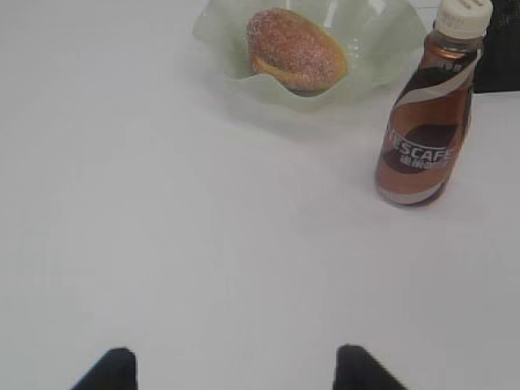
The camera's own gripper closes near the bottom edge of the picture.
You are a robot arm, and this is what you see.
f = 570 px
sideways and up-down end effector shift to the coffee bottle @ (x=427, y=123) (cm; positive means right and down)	[+14.0, -0.3]
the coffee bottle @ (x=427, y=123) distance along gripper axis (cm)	30.6
